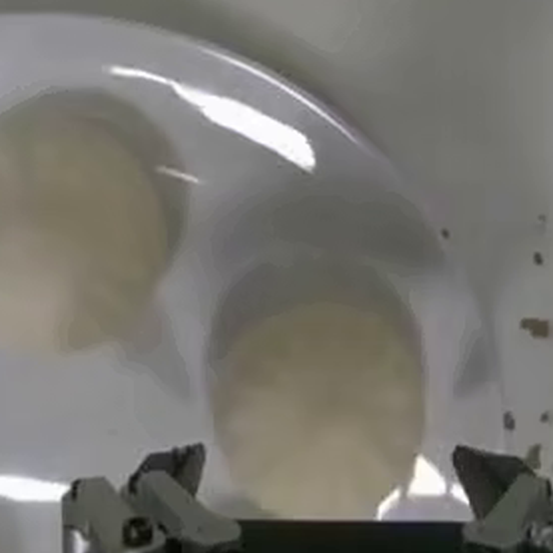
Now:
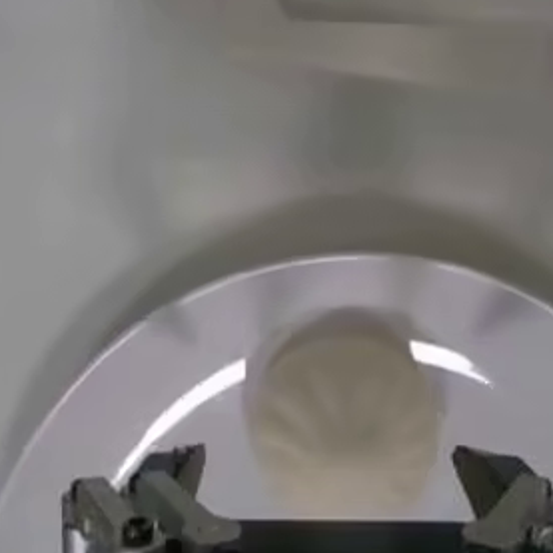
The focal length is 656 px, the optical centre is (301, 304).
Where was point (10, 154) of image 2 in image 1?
out of view
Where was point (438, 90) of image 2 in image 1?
out of view
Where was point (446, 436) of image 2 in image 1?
[194, 257]
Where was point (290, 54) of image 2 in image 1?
out of view
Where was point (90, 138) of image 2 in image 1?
out of view
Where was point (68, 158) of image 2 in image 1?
out of view
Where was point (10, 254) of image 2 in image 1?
out of view
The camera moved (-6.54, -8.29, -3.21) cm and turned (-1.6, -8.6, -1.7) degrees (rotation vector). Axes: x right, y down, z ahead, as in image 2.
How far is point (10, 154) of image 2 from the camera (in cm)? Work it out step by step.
Match in image 1: out of view, so can't triangulate
Depth by eye ≈ 27.8 cm
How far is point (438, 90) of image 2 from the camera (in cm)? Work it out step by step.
Match in image 1: out of view, so can't triangulate
Depth by eye ≈ 28.4 cm
